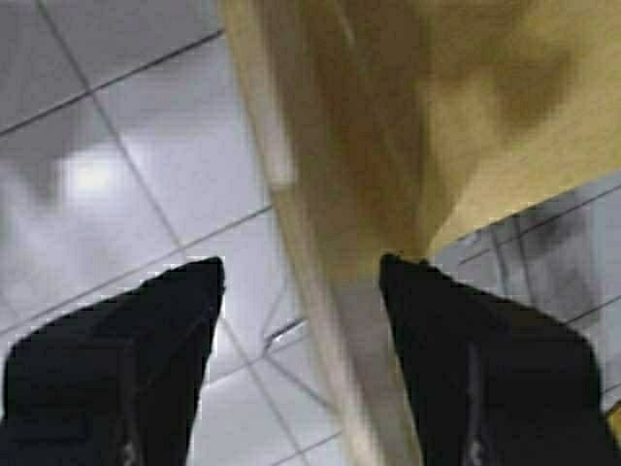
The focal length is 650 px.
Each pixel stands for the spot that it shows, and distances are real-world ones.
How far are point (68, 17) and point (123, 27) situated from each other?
0.068m

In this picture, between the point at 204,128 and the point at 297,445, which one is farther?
the point at 297,445

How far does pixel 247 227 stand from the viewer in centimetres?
101.9

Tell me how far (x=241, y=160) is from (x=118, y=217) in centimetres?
20.2

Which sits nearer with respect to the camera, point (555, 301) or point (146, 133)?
point (146, 133)

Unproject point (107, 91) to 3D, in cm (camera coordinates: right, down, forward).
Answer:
(-28.2, -21.8, 87.2)

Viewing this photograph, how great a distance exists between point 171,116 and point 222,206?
0.526 ft

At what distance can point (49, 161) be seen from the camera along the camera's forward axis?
0.894 meters

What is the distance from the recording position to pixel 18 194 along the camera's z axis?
0.904 m

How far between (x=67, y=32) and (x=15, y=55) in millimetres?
73

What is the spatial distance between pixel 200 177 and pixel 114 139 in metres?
0.133

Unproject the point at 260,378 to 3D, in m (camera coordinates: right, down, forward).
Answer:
(-0.097, 0.231, 1.163)

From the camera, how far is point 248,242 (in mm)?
1031

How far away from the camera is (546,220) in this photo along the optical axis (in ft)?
3.779

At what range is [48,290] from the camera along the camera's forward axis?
3.217 ft

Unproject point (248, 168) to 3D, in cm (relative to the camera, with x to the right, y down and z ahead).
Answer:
(-9.9, -12.7, 97.7)

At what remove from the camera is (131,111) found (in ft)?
2.925

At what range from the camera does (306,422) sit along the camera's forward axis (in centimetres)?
124.3

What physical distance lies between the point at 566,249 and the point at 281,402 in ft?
1.988

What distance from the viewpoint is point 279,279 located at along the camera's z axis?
1081 millimetres
